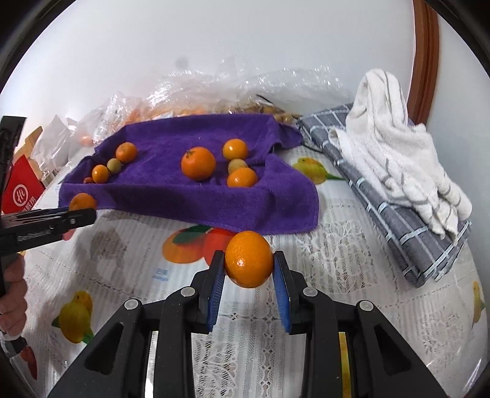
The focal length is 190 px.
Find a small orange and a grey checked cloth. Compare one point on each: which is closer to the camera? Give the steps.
Small orange: at (249, 260), depth ~ 10.3 cm
Grey checked cloth: at (393, 221), depth ~ 15.1 cm
Compare the depths: 10.3 < 15.1
Closer: small orange
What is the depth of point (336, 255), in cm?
16.0
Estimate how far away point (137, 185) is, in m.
0.180
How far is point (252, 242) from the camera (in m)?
0.110
